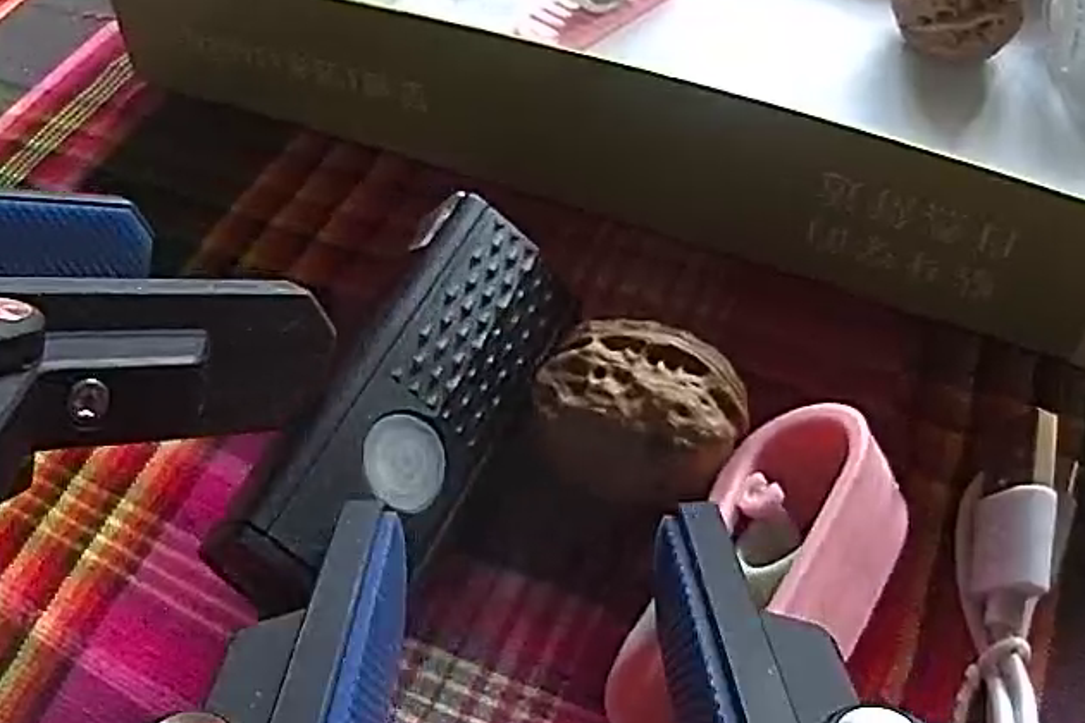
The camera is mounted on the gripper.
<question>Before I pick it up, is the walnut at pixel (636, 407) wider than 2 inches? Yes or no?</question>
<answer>No</answer>
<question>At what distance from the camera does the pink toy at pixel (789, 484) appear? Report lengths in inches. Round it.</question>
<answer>5</answer>
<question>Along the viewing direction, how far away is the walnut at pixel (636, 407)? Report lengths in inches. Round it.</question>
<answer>5</answer>
